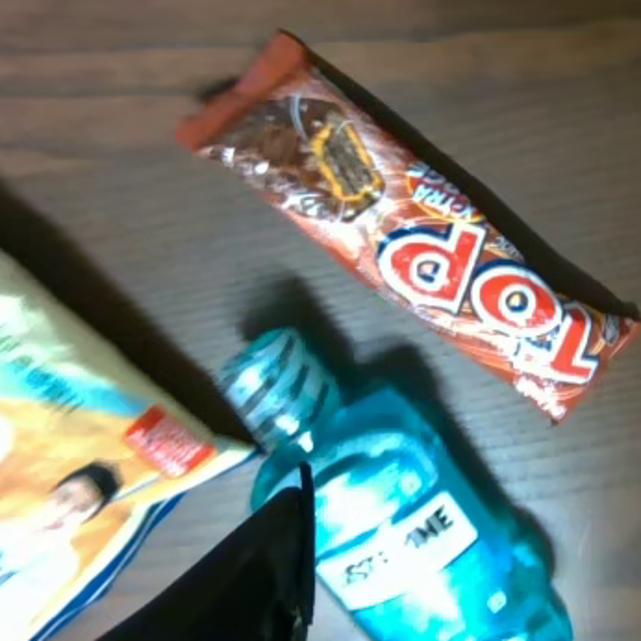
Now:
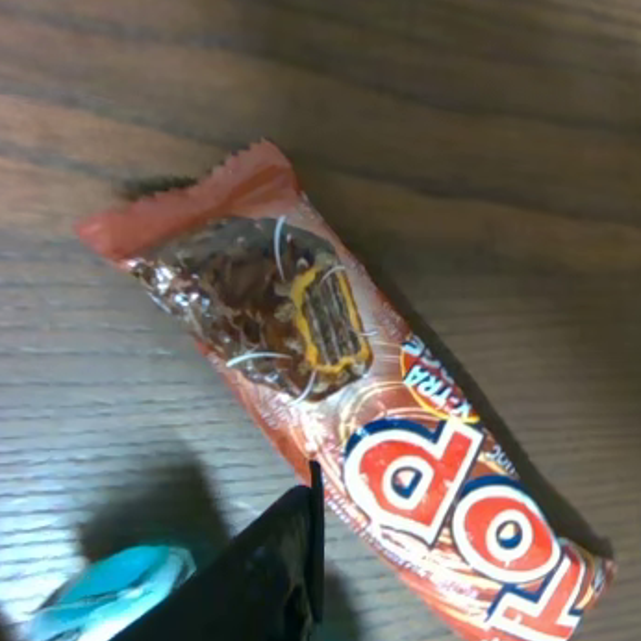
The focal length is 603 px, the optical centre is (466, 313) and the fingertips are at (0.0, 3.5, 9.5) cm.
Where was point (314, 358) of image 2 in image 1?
[339, 192]
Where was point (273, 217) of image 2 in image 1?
[291, 95]
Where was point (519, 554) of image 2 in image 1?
[528, 316]
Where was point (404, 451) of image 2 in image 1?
[423, 249]
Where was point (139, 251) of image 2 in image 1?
[209, 141]
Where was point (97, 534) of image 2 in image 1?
[249, 328]
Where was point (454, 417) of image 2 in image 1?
[459, 219]
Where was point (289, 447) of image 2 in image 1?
[342, 258]
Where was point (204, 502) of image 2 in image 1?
[307, 302]
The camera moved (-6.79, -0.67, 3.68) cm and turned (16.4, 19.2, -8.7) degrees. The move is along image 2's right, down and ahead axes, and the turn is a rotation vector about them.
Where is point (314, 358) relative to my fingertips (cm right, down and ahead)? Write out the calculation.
Match in image 1: (339, 192)
Lens distortion: small
With the camera's turn undone = (339, 192) rotated by (-16.4, -19.2, 8.7) degrees = (117, 326)
Parallax in x = 117 - 314 = -197 px
Pixels from centre = 117 - 466 = -349 px
Depth = (focal length * move right - pixels from centre * move ahead) / parallax = (603 * (-6.79) - (-349) * 3.68) / (-197) = (-4094.37 - (-1284.32)) / (-197) = -2810.05 / (-197) = 14.3 cm
Right of the camera = (x - centre x) * depth / focal length = (314 - 466) * 14.3 / 603 = -3.6 cm
Down from the camera = (y - centre y) * depth / focal length = (358 - 313) * 14.3 / 603 = 1.1 cm
From the fingertips = (right, down, depth) - fingertips = (-3.6, 1.1, 14.3) - (0.0, 3.5, 9.5) = (-3.6, -2.4, 4.8) cm
If I closed now, would that point be between the fingertips? no
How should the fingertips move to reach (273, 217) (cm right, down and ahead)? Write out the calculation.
Match in image 1: (291, 95)
Lens distortion: small
With the camera's turn undone = (291, 95) rotated by (-16.4, -19.2, 8.7) degrees = (89, 217)
Parallax in x = 89 - 273 = -184 px
Pixels from centre = 89 - 466 = -377 px
Depth = (focal length * move right - pixels from centre * move ahead) / parallax = (603 * (-6.79) - (-377) * 3.68) / (-184) = (-4094.37 - (-1387.36)) / (-184) = -2707.01 / (-184) = 14.7 cm
Right of the camera = (x - centre x) * depth / focal length = (273 - 466) * 14.7 / 603 = -4.7 cm
Down from the camera = (y - centre y) * depth / focal length = (217 - 313) * 14.7 / 603 = -2.3 cm
From the fingertips = (right, down, depth) - fingertips = (-4.7, -2.3, 14.7) - (0.0, 3.5, 9.5) = (-4.7, -5.8, 5.2) cm
If I closed now, would that point be between the fingertips? no
